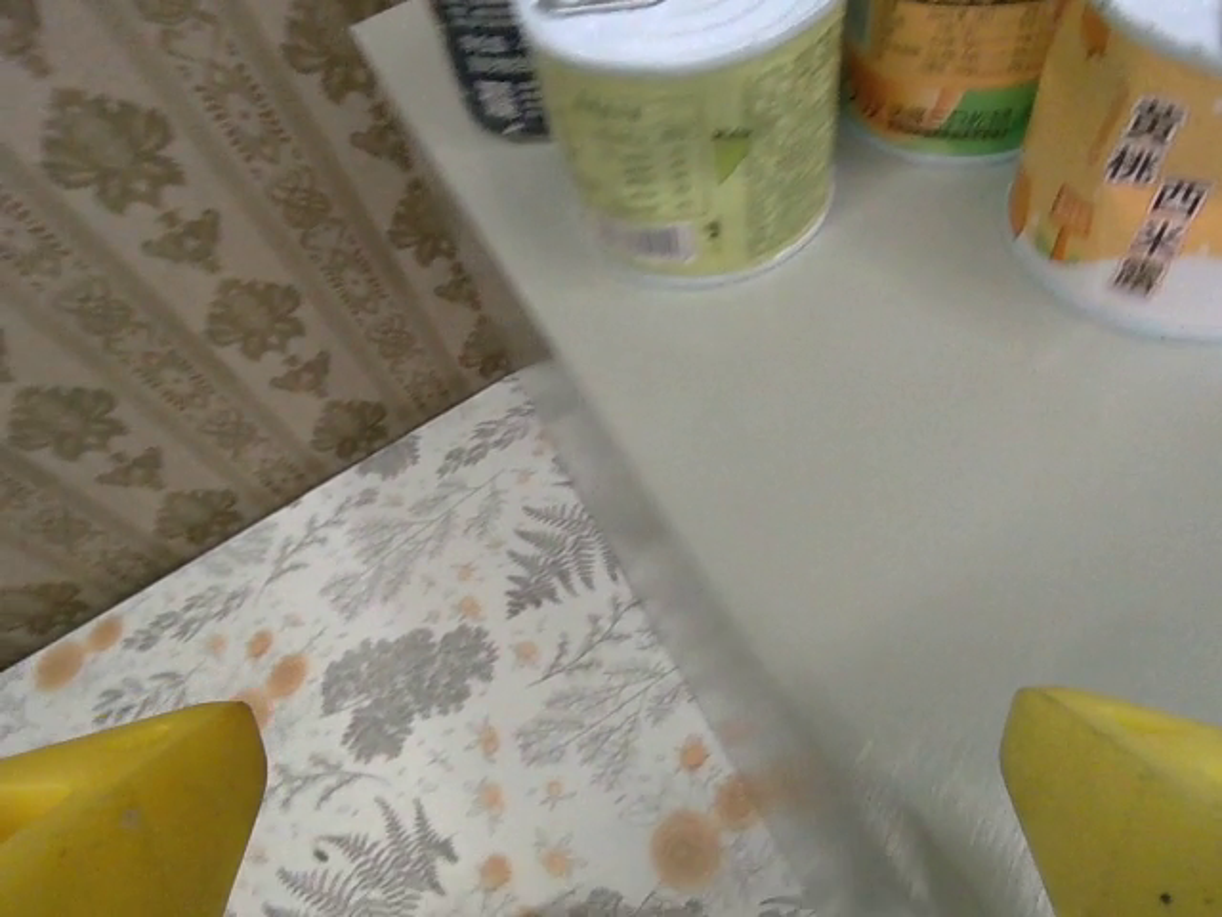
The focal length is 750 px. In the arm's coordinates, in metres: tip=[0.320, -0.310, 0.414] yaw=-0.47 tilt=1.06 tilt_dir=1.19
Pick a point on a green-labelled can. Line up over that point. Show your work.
Green-labelled can: at (688, 134)
Going straight down, the gripper lands at: (674, 799)
Error right in the picture ≈ 0.015 m
Error up in the picture ≈ 0.123 m
Picture right, in the arm's axes = (cos(yaw), sin(yaw)) = (cos(-0.47), sin(-0.47)) = (0.892, -0.453)
Picture up, in the arm's axes = (-sin(yaw), cos(yaw)) = (0.453, 0.892)
Move = error right · picture right + error up · picture up = 0.015 · (0.892, -0.453) + 0.123 · (0.453, 0.892) = (0.069, 0.103) m
New position = tip + move = (0.320, -0.310) + (0.069, 0.103) = (0.389, -0.207) m
Distance to move = √(0.069² + 0.103²) = 0.124 m
Lined up already (within 0.02 m)? 0.124 ≥ 0.02, so no
